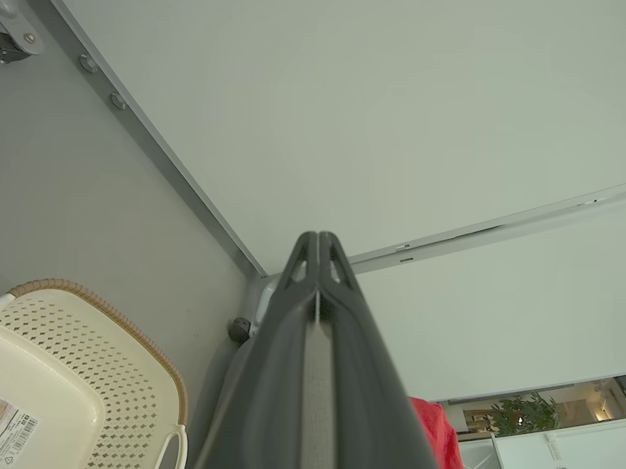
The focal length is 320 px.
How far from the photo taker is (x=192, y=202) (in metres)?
0.848

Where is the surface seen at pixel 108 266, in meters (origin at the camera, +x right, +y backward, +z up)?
(-0.372, -0.571, -0.059)

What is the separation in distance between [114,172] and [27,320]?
34.4cm

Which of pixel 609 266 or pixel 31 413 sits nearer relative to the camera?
pixel 31 413

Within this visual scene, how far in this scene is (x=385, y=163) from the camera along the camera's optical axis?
700mm

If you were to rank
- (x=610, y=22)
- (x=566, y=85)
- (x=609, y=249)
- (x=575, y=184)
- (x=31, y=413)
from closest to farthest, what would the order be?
(x=31, y=413), (x=610, y=22), (x=566, y=85), (x=575, y=184), (x=609, y=249)

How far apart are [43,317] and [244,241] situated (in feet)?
1.706

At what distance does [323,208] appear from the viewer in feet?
2.596

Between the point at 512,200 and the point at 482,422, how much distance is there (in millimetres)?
5336

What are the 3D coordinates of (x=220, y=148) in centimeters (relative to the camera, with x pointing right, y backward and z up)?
(-20.1, -69.2, 18.8)

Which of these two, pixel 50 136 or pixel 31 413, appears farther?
pixel 50 136

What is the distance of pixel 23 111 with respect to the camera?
0.489 meters

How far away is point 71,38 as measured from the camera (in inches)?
23.44

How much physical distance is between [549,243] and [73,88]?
3.778 ft

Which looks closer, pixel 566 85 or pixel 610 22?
pixel 610 22

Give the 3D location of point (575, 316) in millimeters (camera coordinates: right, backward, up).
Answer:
(846, -1021, -267)

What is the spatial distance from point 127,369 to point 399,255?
683 mm

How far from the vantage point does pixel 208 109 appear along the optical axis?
0.635 metres

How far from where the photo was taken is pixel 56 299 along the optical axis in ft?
1.186

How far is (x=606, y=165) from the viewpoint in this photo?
67.0 centimetres

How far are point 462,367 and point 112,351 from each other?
1.253 m

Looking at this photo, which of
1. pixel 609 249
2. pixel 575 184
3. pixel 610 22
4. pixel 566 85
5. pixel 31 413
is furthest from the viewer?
pixel 609 249

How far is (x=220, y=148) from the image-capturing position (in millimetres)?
692
